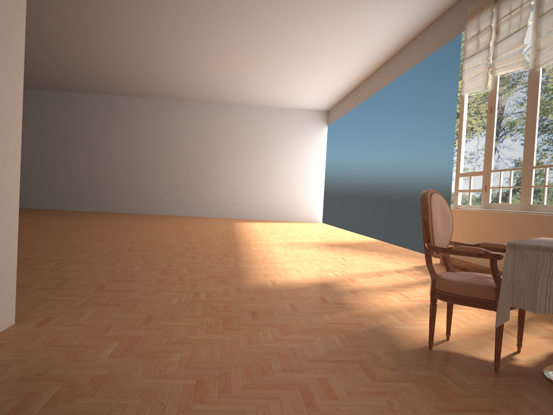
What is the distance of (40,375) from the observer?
2.08 meters

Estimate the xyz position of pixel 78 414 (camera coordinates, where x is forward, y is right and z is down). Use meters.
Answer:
(1.75, -0.72, 0.73)

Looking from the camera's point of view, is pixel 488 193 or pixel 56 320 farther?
pixel 488 193

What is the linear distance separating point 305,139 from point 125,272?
42.3 ft

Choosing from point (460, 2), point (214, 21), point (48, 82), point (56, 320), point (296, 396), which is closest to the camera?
point (296, 396)

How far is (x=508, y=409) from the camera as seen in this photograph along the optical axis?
1.99 m

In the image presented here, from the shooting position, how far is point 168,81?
1382 cm

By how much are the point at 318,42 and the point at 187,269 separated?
6.32 metres

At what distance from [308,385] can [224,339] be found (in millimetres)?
756

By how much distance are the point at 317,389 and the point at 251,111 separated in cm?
1538

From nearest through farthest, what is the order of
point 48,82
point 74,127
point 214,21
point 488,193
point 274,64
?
point 488,193 → point 214,21 → point 274,64 → point 48,82 → point 74,127

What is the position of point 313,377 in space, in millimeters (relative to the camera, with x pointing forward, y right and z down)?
(2231, 172, 767)

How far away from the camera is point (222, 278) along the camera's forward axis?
186 inches

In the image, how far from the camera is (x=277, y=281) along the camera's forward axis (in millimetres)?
4722

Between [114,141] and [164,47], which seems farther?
[114,141]

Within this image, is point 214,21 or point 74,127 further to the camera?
point 74,127

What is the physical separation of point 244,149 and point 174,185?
107 inches

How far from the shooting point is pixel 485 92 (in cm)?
626

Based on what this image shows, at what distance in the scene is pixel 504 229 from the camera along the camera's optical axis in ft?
17.7

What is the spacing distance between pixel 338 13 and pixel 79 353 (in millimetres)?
7345

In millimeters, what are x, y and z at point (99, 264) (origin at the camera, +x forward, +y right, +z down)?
(5192, -1917, 554)

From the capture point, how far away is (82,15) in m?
8.91

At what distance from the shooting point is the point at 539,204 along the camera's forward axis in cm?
506
